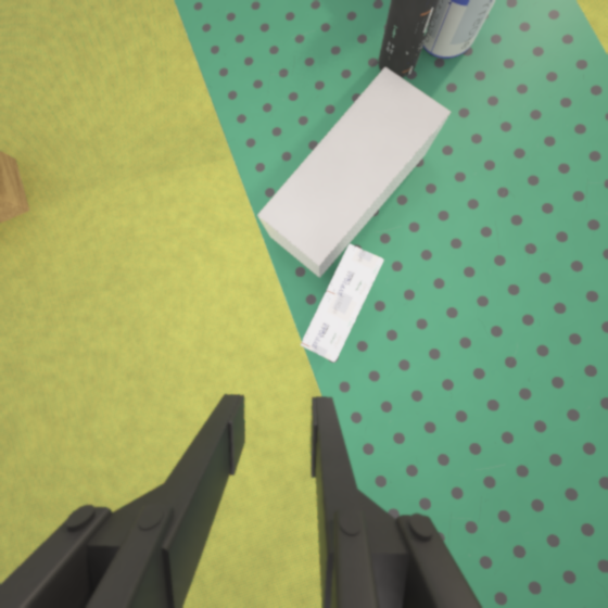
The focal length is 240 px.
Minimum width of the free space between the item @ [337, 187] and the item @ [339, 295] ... 0.5in
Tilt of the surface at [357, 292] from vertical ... 90°
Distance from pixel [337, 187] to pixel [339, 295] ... 4.8in
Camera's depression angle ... 84°
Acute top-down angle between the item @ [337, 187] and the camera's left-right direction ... 49°
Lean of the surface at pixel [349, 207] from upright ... 90°
